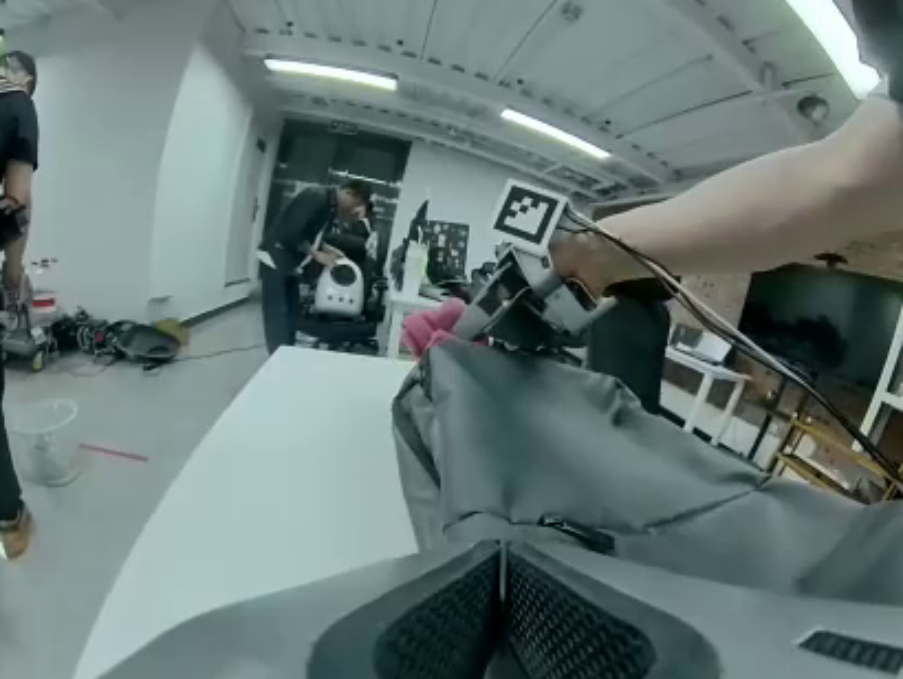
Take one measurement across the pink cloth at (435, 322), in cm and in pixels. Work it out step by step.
True size ≈ 8.0 cm
Opposite edges: (404, 343), (463, 305)
Apparent size = √((463 − 404)² + (343 − 305)²) = 70 px
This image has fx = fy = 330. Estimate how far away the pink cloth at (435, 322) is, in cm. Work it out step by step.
Depth = focal length × true size ÷ apparent size = 330 × 8.0 ÷ 70 = 37.7 cm
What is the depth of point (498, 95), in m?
2.723
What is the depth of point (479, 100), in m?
2.752
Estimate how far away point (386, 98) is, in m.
3.051
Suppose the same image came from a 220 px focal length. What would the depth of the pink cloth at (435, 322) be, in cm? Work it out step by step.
Depth = focal length × true size ÷ apparent size = 220 × 8.0 ÷ 70 = 25.1 cm
